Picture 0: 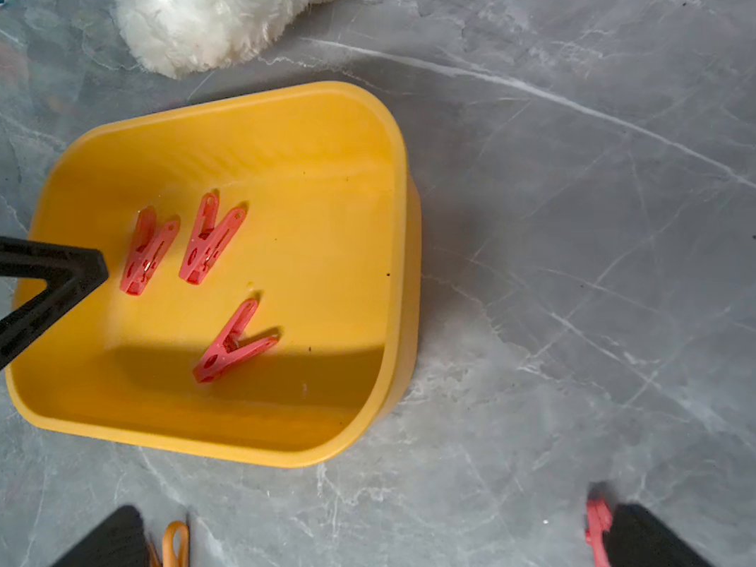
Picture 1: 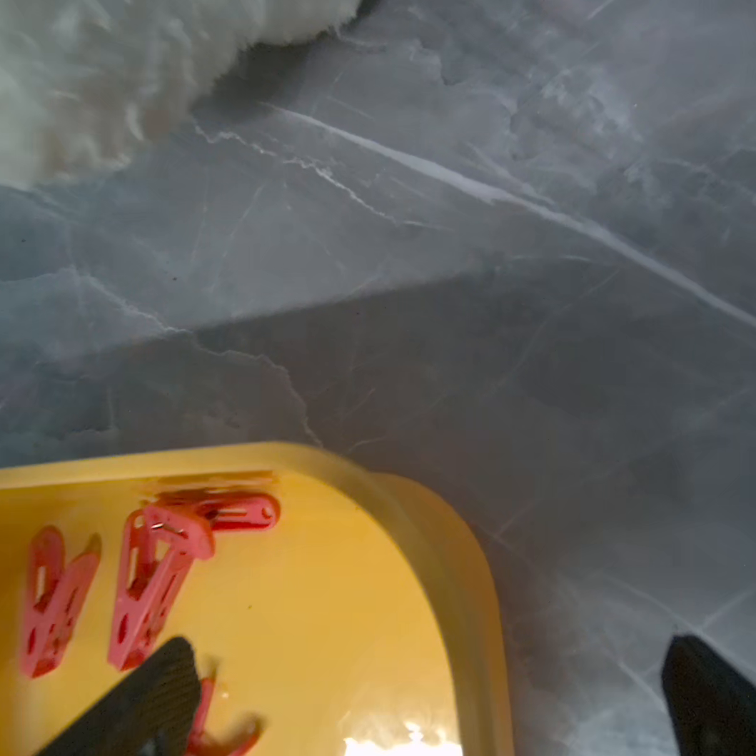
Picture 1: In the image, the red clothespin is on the left.
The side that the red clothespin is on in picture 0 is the left.
